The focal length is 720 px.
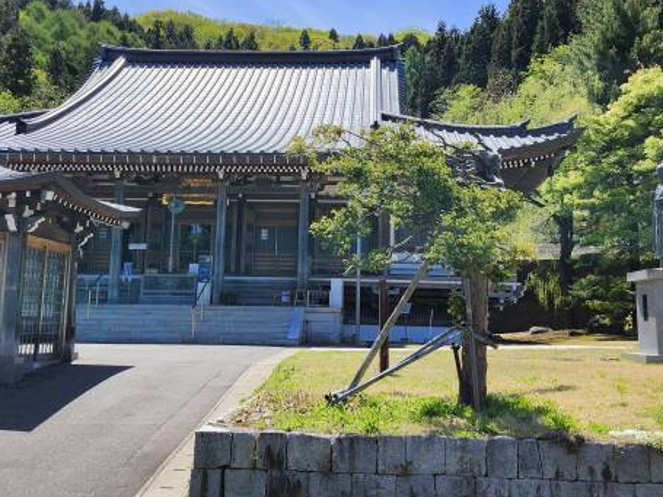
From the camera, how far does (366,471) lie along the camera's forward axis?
239 inches

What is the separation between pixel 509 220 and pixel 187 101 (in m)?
20.2

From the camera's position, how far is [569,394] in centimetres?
796

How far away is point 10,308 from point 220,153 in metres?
8.95

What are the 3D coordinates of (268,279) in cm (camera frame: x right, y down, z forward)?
(-176, 83, 2045)

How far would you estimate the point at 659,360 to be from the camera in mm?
10601

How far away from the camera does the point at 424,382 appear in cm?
897

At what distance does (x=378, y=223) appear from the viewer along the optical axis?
58.9 ft

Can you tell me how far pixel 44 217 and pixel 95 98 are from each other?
644 inches

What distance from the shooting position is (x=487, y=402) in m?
7.29

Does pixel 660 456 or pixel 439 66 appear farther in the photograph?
pixel 439 66

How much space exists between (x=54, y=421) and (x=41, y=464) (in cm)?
152

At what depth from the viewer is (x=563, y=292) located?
2388 cm

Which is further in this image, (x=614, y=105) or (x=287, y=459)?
(x=614, y=105)

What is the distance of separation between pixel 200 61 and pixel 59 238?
1955cm

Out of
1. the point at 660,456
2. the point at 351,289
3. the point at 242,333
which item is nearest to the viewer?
the point at 660,456

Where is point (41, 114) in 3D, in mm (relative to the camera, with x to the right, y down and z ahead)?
(-9610, -4447, 23533)

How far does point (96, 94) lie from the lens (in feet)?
86.5

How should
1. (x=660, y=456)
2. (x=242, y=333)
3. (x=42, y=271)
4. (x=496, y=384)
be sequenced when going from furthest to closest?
(x=242, y=333) > (x=42, y=271) > (x=496, y=384) > (x=660, y=456)

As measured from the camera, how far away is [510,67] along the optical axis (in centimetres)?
5369

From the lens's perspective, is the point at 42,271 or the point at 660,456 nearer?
the point at 660,456

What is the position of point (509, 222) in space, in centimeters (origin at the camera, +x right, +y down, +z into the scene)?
(191, -29, 786)

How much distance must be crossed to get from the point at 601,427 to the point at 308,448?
250 cm
